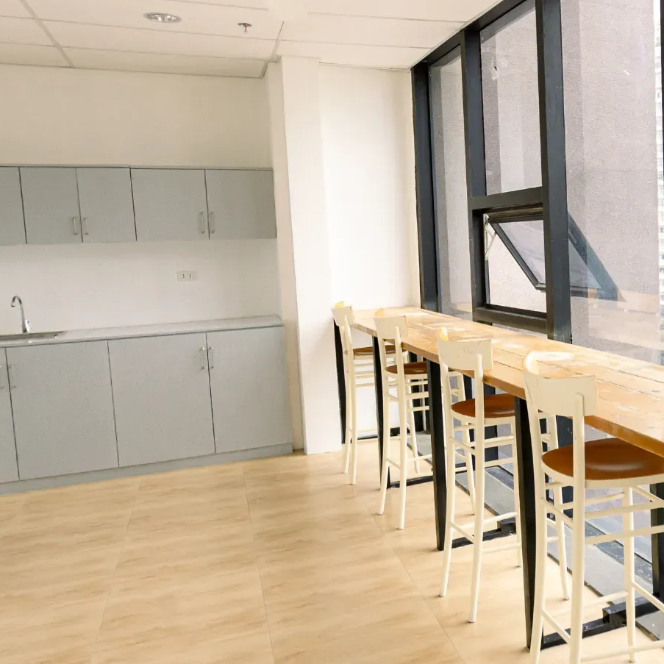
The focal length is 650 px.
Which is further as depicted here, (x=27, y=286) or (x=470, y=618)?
(x=27, y=286)

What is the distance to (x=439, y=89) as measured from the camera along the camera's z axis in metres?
4.86

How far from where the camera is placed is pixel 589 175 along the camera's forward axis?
329cm

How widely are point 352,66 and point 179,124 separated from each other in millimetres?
1386

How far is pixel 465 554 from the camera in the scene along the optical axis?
3.10m

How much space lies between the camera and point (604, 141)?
317 cm

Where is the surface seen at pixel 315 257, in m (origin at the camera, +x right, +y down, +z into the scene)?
(-0.12, -0.54, 4.65)

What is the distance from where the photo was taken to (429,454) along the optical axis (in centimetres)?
461

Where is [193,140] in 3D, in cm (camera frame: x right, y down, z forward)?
(-106, -147, 497)

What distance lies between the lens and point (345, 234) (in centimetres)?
498

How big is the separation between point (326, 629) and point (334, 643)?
0.10m

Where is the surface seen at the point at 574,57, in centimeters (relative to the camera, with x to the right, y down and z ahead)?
(126, -143, 329)

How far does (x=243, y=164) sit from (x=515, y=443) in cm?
348

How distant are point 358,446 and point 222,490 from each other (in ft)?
3.68

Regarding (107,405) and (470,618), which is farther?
(107,405)

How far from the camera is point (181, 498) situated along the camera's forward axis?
408 centimetres

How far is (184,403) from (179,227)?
1.26 meters

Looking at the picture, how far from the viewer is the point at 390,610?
2.69m

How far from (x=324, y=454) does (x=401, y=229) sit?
185 cm

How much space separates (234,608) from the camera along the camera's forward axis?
279cm
